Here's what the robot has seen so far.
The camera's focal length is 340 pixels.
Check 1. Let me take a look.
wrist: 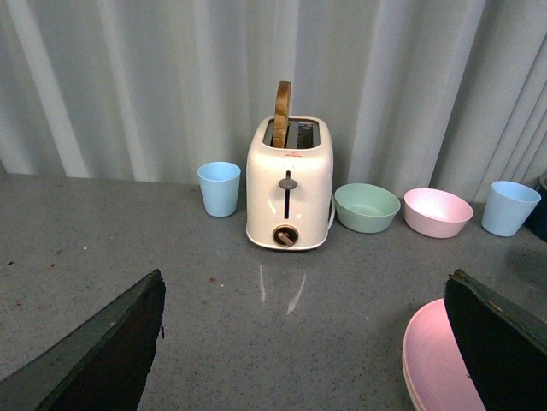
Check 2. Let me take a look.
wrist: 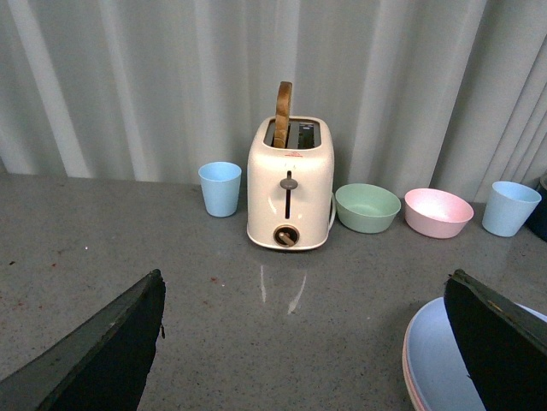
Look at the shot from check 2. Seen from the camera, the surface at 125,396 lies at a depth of 7.9 cm.
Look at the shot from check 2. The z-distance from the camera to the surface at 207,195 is 61.6 cm.
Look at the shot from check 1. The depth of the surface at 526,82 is 57.9 cm.
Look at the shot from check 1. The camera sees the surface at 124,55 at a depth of 59.7 cm.
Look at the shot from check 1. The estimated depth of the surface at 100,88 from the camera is 67.5 cm.
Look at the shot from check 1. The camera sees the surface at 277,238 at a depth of 52.0 cm.
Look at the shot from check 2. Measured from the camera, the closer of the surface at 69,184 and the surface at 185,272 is the surface at 185,272.
